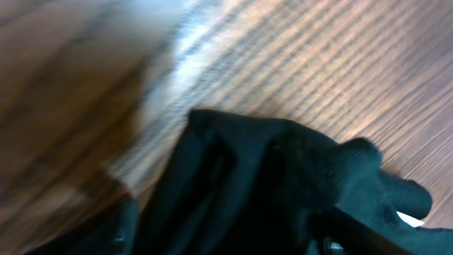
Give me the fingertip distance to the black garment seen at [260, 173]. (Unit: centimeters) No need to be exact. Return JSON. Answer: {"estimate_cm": 2}
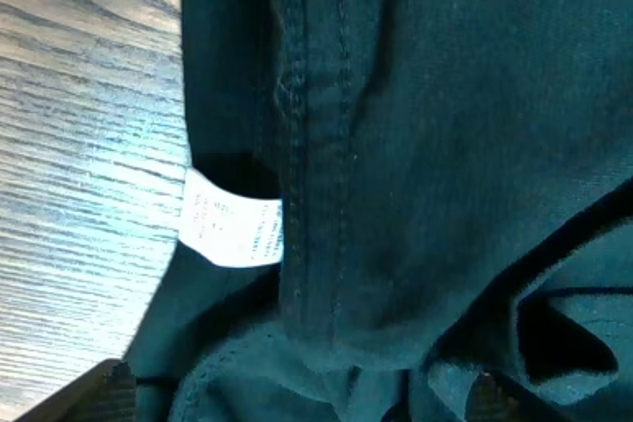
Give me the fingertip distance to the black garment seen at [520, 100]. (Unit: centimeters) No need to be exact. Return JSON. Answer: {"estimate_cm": 7}
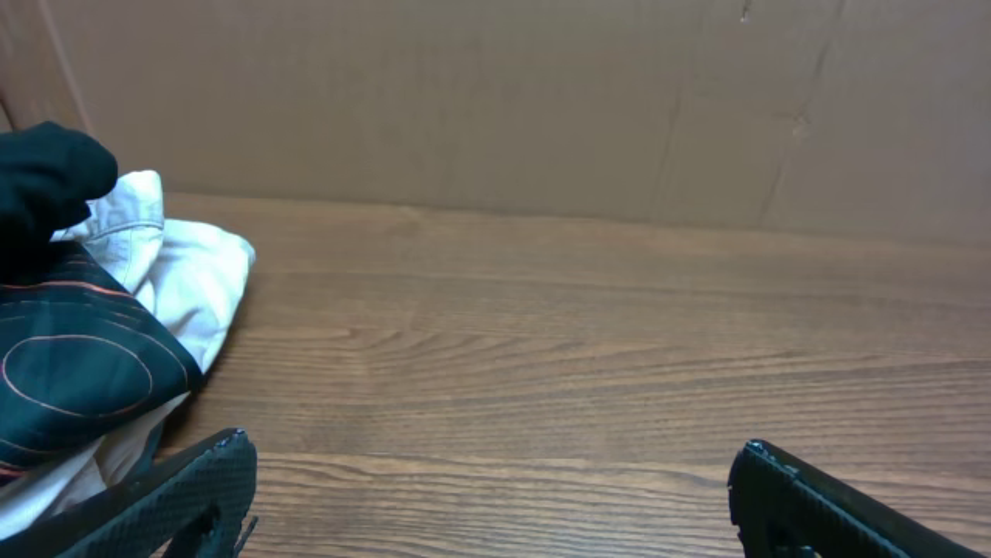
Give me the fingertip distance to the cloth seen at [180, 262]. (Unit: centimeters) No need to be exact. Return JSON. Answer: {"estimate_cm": 34}
